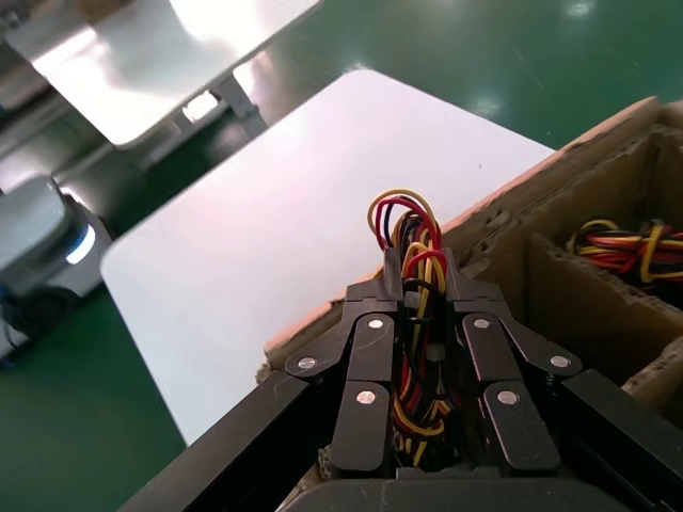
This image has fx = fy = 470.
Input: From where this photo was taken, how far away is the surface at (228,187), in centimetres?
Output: about 80.4 centimetres
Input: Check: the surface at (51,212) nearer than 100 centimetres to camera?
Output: no
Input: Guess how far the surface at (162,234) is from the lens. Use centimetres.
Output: about 78.6 centimetres
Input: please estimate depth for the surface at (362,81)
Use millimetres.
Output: about 874 millimetres
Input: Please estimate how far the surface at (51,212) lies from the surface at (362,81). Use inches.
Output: about 48.0 inches
